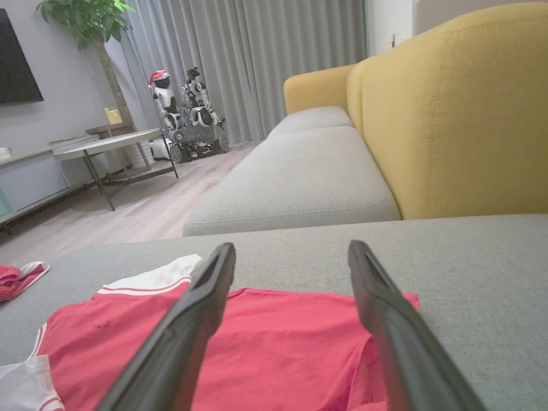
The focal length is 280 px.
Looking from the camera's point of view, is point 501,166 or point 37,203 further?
point 37,203

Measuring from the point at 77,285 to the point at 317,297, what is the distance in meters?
0.406

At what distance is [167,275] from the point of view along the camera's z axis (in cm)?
39.8

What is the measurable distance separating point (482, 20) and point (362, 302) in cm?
58.6

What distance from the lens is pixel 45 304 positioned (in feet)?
1.403

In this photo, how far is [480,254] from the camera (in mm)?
337

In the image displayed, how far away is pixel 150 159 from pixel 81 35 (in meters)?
1.433

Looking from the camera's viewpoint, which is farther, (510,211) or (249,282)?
(510,211)

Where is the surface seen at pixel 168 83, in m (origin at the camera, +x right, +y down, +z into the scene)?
(-1.320, -1.518, 3.678)

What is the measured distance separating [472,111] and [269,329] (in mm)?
487

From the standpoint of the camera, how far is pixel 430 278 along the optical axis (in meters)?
0.310

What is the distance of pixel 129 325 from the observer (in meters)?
0.310

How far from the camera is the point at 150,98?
159.18 inches

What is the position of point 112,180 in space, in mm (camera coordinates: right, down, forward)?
(-1571, -243, 2812)

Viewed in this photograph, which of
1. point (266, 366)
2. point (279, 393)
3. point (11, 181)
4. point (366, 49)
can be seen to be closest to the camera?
point (279, 393)

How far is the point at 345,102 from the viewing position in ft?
8.937

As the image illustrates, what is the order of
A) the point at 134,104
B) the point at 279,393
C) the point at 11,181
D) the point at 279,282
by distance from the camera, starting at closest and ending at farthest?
the point at 279,393 < the point at 279,282 < the point at 11,181 < the point at 134,104

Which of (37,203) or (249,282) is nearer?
(249,282)

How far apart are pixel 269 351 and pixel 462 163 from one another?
48.0 cm

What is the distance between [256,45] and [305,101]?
1239 mm

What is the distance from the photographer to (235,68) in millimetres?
3713

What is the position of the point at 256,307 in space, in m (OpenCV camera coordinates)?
(-0.020, 0.118, 0.316)

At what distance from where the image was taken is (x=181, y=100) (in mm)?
3816
